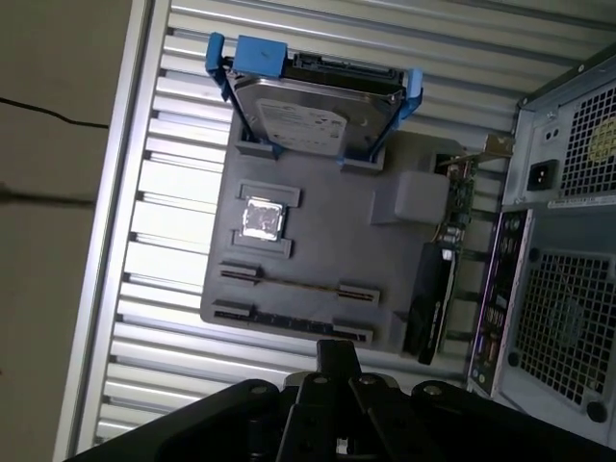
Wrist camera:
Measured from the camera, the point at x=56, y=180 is 44 inches away.
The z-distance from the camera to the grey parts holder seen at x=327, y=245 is 14 inches.
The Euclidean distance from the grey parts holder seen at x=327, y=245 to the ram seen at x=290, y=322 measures 3 inches.
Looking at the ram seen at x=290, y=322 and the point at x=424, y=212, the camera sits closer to the point at x=424, y=212.
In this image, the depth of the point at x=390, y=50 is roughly 14 inches.
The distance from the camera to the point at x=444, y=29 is 14 inches.
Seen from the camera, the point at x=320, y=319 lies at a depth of 14 inches.
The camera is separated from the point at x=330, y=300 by 14 inches.
